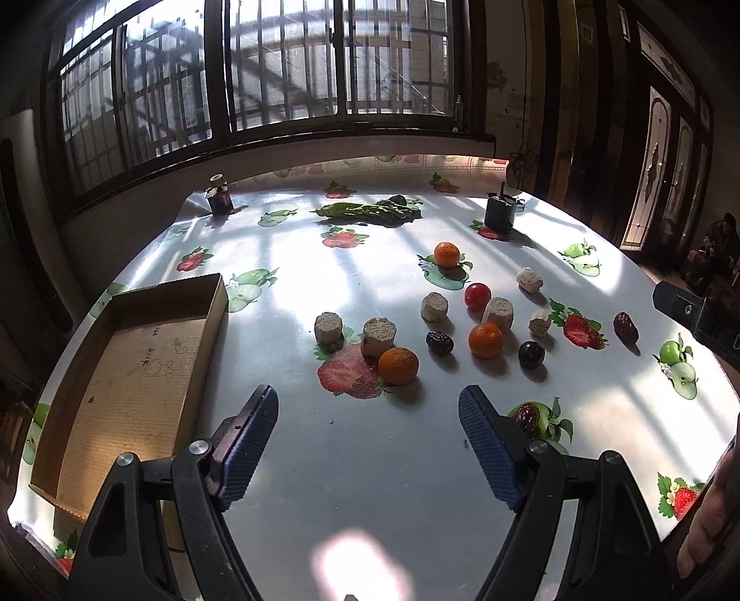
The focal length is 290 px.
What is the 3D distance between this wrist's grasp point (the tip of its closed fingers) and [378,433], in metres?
0.09

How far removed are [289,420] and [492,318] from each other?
204 mm

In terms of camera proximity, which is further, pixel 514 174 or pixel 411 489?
pixel 514 174

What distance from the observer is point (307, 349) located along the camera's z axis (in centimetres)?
26.2

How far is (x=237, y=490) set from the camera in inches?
2.54

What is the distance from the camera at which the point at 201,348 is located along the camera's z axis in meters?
0.22

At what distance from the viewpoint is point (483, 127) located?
44.54 inches

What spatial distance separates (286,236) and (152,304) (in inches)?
9.75

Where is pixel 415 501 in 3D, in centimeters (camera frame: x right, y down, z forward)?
(3.0, 12.4, 15.4)

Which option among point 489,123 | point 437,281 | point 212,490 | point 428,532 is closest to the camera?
point 212,490

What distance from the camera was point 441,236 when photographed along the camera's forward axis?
1.452 feet

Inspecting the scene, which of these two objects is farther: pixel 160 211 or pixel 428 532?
pixel 160 211

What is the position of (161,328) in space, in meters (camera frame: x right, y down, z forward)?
(-0.256, 0.021, 0.284)

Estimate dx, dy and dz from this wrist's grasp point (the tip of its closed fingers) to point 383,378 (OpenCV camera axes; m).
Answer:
(0.012, 0.019, 0.094)

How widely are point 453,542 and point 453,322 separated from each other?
208mm

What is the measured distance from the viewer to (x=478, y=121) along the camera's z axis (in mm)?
1109

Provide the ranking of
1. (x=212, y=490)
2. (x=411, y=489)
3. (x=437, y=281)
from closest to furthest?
1. (x=212, y=490)
2. (x=411, y=489)
3. (x=437, y=281)

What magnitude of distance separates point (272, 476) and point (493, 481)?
15.8 cm

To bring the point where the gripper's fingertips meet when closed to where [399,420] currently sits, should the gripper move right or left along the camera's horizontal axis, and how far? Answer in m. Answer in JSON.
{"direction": "right", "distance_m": 0.024}

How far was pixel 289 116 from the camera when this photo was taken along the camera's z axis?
1127 millimetres

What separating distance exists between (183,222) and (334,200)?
14.72 inches

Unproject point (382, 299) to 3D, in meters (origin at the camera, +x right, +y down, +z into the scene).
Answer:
(0.015, -0.013, 0.316)

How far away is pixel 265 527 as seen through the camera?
0.453 feet

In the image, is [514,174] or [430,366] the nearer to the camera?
[430,366]

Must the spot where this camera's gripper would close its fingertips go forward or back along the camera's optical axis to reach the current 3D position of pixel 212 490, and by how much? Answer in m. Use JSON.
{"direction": "back", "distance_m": 0.075}

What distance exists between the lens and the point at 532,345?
23.0 centimetres

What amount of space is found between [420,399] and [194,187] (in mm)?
1430
